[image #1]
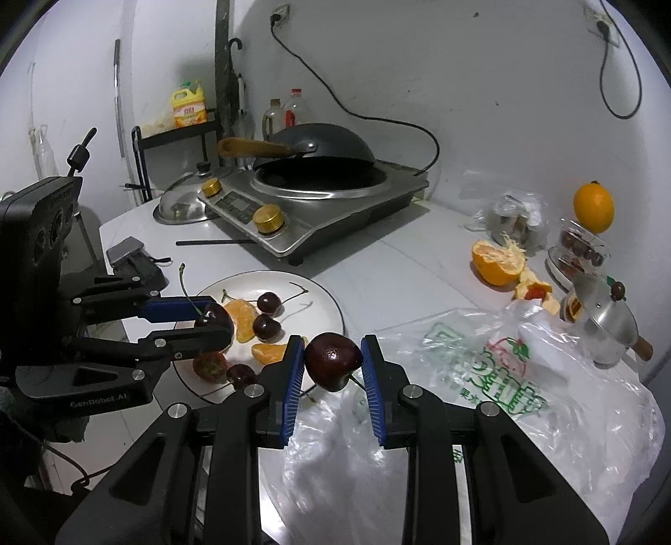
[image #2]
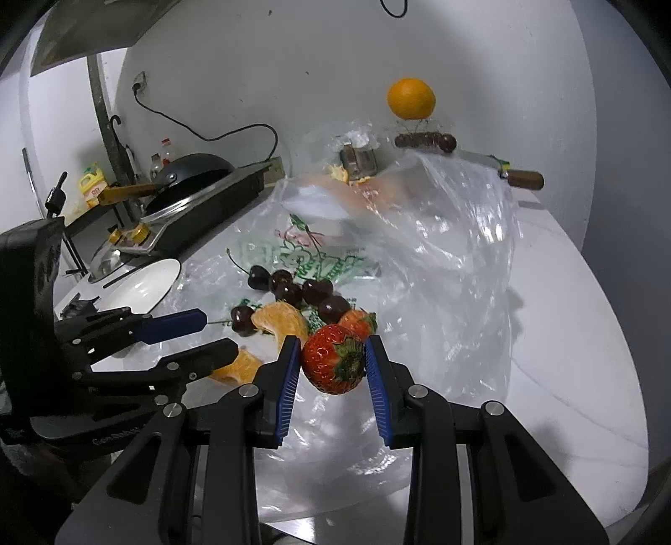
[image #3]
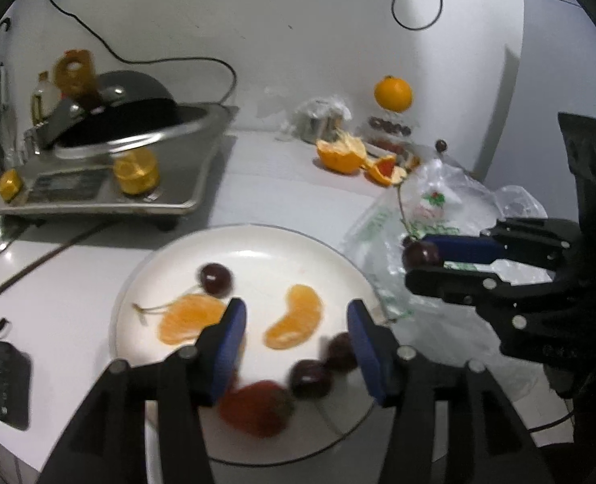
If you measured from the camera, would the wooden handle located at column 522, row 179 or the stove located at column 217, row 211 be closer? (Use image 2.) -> the wooden handle
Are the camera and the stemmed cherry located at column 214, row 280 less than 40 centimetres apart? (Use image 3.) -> yes
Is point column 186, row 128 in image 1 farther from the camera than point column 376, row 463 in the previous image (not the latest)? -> yes
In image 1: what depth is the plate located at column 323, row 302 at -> 28.6 centimetres
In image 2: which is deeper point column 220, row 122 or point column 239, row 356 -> point column 220, row 122
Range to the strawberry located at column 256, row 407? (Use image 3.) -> 9.9 centimetres
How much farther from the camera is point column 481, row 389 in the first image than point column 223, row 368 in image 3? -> 14.3 centimetres
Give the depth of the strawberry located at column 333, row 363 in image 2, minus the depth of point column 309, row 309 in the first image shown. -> -18.8 centimetres
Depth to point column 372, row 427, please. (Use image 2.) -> 14.0 centimetres
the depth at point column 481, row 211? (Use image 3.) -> 29.2 centimetres
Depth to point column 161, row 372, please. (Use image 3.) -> 6.1 centimetres
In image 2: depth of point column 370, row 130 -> 49.7 centimetres
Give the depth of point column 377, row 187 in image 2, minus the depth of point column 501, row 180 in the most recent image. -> -34.8 centimetres
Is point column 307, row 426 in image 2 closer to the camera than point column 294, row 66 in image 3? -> yes
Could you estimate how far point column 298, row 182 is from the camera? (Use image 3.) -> 38.2 centimetres
